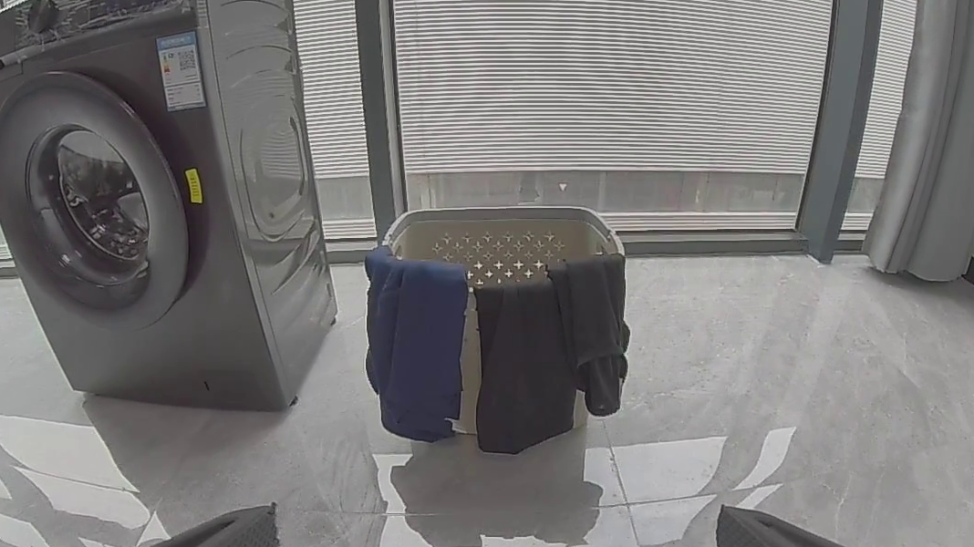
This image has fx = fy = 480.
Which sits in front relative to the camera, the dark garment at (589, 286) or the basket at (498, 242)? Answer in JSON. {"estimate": "dark garment"}
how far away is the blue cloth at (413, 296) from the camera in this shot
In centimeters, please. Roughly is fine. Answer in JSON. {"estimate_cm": 66}
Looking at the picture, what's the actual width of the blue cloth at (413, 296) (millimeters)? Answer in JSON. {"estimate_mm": 140}
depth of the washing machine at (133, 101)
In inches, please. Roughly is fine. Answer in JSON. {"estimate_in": 23}
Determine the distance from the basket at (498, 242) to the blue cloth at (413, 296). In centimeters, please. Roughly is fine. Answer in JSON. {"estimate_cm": 30}
